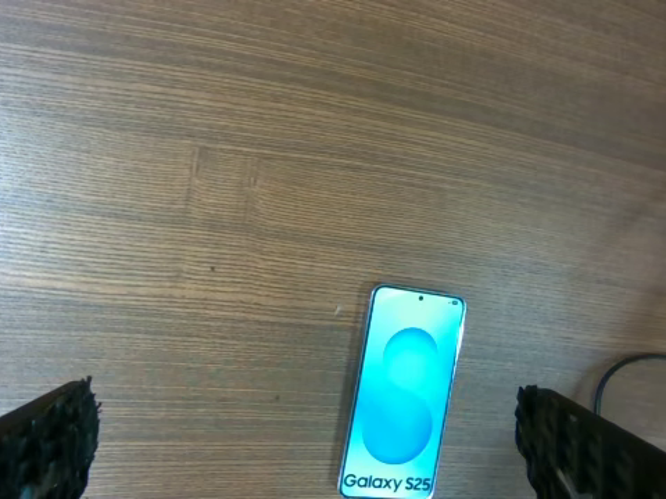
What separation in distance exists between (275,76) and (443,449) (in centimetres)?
28.5

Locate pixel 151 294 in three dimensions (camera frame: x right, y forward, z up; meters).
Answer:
(-0.110, 0.269, -0.027)

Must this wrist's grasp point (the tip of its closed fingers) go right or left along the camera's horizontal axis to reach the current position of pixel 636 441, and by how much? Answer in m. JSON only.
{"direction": "right", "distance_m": 0.052}

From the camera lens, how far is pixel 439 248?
323mm

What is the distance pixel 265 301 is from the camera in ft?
0.95

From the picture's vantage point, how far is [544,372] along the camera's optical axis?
0.35 m

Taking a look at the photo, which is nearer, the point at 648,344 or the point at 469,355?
the point at 469,355

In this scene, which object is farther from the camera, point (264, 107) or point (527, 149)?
point (527, 149)

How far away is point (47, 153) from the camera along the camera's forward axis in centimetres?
25.2

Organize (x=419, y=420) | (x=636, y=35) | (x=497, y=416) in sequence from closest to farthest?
(x=419, y=420) < (x=497, y=416) < (x=636, y=35)

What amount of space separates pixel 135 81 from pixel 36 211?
0.314 ft

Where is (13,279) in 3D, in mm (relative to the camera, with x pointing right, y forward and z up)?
(-183, 248, -17)

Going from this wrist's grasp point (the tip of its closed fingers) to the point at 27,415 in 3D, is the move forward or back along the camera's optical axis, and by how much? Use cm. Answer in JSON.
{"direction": "back", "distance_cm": 2.2}

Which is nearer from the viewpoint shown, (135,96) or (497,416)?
(135,96)

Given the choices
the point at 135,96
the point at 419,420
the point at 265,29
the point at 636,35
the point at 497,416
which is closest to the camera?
the point at 135,96

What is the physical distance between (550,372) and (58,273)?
35.1 centimetres

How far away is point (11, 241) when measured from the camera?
247 mm

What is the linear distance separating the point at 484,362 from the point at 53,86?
33.7 centimetres

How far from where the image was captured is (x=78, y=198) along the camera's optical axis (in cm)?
25.7

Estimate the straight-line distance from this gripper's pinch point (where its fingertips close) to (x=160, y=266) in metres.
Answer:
0.20

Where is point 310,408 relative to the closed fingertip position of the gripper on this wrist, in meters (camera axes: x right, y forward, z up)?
(-0.011, 0.204, -0.072)

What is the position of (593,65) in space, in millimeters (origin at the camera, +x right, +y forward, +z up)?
(203, 357, 144)

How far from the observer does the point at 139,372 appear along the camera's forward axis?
268 millimetres

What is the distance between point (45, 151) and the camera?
25.2cm

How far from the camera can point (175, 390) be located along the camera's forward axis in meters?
0.27

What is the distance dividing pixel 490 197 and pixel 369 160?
0.10m

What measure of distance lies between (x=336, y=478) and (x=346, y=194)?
19.3 cm
